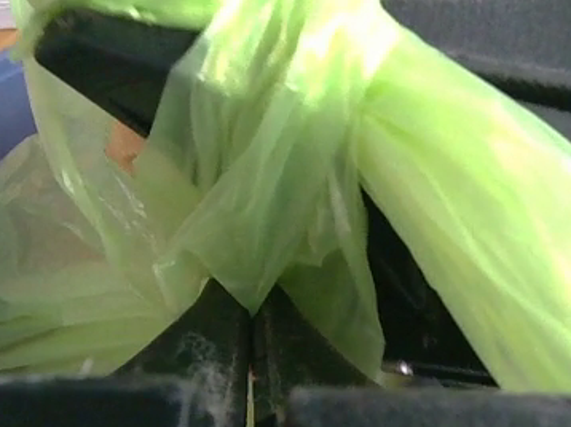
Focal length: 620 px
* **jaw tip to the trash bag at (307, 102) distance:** 6.2 cm
